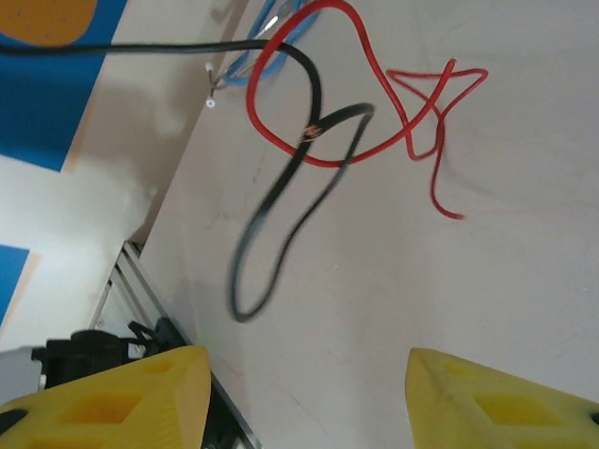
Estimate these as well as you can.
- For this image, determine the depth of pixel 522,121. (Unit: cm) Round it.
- About 26 cm.
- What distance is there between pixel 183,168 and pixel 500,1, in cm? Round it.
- They're about 44 cm apart.
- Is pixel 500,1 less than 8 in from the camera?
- No
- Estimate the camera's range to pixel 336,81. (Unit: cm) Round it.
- About 40 cm.
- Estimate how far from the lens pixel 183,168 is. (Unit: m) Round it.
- Estimated at 0.60 m.
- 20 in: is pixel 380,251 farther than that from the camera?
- No
